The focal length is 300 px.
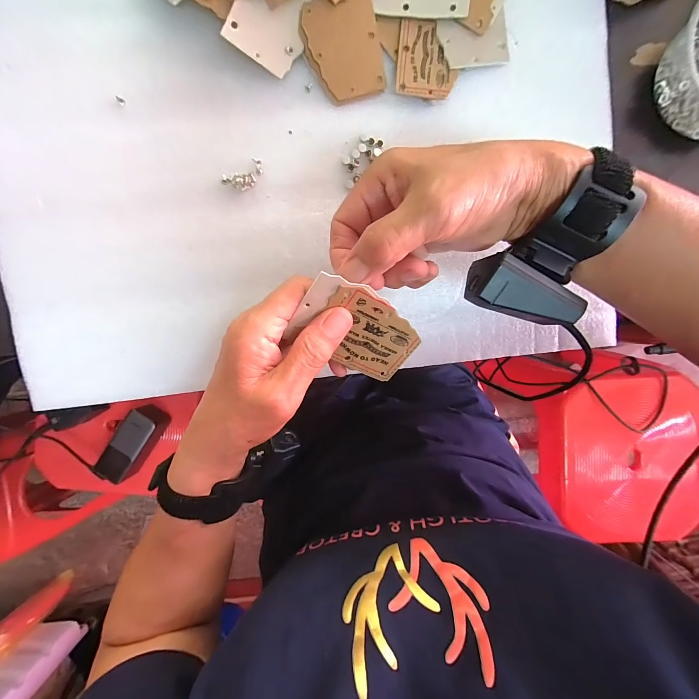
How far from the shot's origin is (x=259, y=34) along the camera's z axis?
0.239 metres

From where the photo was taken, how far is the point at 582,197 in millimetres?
155

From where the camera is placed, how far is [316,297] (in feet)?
0.573

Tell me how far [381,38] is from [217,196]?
0.594 feet

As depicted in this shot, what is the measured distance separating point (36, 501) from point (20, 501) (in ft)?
1.385

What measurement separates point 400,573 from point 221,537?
0.151 meters

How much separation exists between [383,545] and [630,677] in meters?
0.126

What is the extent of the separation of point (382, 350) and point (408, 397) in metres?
0.210

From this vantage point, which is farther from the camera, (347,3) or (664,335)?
(347,3)

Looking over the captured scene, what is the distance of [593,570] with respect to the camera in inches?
6.31

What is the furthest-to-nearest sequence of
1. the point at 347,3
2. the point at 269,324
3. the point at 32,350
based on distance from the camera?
the point at 32,350
the point at 347,3
the point at 269,324

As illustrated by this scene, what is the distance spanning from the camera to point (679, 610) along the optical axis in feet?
0.466

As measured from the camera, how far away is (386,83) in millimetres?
249

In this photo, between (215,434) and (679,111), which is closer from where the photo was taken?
(215,434)

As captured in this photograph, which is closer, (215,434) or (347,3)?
(215,434)

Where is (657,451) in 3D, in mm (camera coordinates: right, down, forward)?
(564, 188, 556)

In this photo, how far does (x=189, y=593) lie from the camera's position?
235mm

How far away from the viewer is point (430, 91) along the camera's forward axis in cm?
24.5

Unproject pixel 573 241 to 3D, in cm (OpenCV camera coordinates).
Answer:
(12.5, -6.0, 16.8)

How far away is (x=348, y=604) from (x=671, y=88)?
448 mm

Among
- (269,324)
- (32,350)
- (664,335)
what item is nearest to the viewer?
(269,324)

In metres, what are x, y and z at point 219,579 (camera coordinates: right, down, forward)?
(-0.115, 0.202, 0.266)

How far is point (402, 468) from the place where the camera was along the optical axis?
0.283 metres
